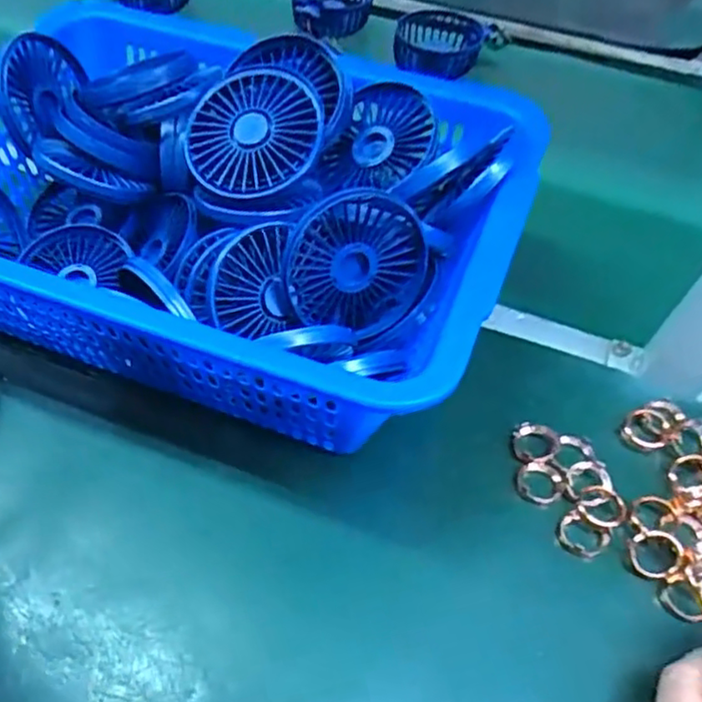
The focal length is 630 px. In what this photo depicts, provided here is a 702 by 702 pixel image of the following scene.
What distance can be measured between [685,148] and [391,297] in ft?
1.518

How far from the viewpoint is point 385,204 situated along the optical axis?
1.350 ft

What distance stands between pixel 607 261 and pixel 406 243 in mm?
277

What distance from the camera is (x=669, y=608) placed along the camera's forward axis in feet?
1.228

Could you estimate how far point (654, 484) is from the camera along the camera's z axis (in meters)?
0.438

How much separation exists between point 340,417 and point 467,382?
118 millimetres

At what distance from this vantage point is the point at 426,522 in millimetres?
394

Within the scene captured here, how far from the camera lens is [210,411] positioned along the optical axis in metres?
0.422

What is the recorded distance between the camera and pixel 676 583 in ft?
1.243

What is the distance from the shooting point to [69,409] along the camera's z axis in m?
0.404

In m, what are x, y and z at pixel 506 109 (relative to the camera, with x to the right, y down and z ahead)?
(0.094, -0.147, 0.486)

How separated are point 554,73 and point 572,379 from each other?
0.455 meters

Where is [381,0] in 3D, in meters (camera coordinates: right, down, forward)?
(0.019, -0.393, 0.874)

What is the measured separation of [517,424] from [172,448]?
0.231 m

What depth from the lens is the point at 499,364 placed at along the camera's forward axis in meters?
0.472

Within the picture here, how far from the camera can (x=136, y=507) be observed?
372 mm

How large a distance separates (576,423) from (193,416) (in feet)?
0.854

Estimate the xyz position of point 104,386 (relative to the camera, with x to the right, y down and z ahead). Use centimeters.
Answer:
(-17.4, 2.9, 42.0)
